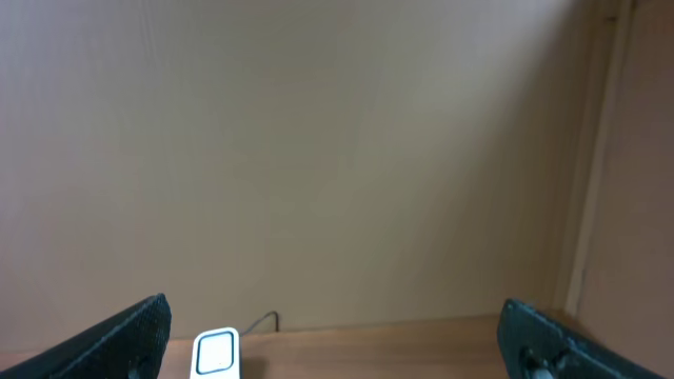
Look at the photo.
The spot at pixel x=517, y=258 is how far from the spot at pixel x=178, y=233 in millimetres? 758 millimeters
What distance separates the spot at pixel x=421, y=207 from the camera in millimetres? 729 millimeters
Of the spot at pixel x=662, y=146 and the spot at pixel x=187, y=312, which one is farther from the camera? the spot at pixel x=187, y=312
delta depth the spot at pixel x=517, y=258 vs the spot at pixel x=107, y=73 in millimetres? 151 millimeters
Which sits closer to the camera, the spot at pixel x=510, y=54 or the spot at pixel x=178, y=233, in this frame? the spot at pixel x=510, y=54
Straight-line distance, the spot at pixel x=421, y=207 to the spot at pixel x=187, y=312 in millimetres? 588 millimeters
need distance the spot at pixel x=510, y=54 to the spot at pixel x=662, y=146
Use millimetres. 287 millimeters
